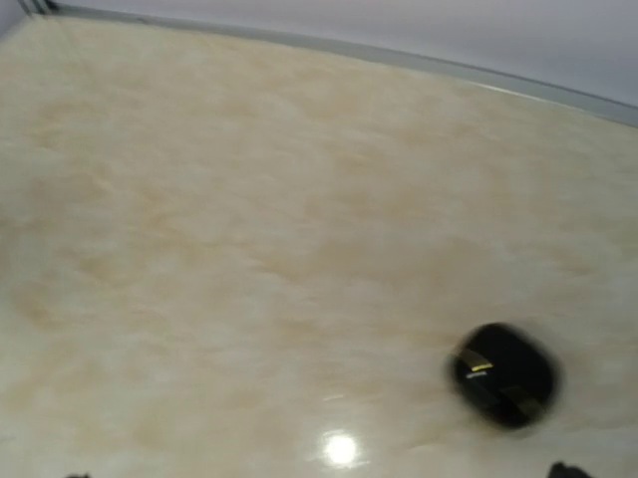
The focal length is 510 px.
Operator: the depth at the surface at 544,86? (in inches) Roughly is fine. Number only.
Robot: 15
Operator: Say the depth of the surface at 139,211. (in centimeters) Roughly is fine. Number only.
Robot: 39
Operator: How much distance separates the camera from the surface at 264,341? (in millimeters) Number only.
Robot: 299
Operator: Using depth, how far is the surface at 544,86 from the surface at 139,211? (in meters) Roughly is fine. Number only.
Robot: 0.34
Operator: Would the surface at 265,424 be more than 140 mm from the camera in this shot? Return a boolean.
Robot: true
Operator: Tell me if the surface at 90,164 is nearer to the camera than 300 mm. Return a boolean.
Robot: false
